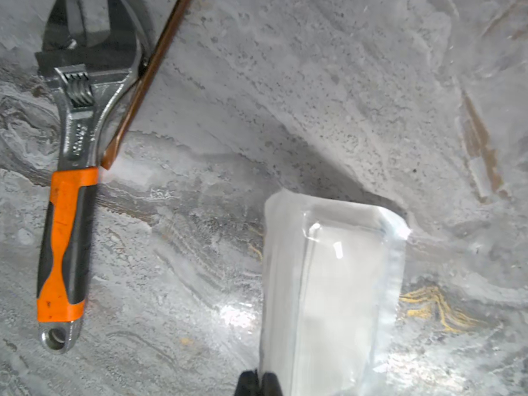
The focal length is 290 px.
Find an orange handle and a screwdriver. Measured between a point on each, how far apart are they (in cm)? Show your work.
Orange handle: pixel (70, 214), depth ≈ 16.4 cm
Screwdriver: pixel (160, 51), depth ≈ 14.7 cm
Offset across the image ≈ 9.5 cm
Depth offset = 16.4 - 14.7 = 1.7 cm
Distance = √(offset across the image² + depth offset²) = √(9.5² + 1.7²) = 9.7 cm
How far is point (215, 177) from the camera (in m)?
0.161
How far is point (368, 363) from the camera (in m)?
0.174
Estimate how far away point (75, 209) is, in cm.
16.4
